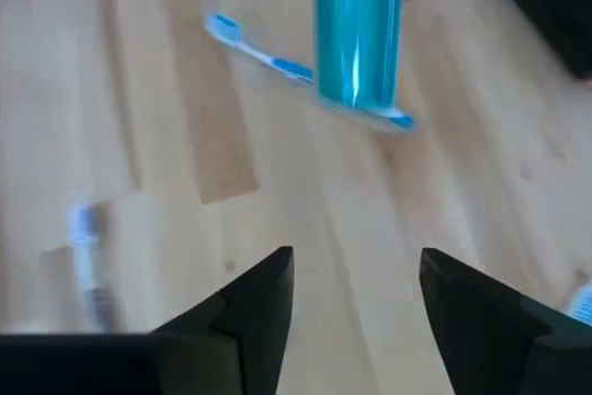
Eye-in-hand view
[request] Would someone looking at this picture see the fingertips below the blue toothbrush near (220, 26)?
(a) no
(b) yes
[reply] (b)
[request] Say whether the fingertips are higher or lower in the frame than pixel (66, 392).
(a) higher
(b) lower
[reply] (a)
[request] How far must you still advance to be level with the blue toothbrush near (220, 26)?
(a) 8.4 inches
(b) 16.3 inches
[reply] (a)
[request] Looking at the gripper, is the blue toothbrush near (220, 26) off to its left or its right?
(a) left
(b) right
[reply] (a)
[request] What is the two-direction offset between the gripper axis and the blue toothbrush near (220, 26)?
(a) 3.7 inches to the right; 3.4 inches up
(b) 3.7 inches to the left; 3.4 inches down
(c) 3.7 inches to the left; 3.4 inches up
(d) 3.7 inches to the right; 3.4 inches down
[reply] (c)
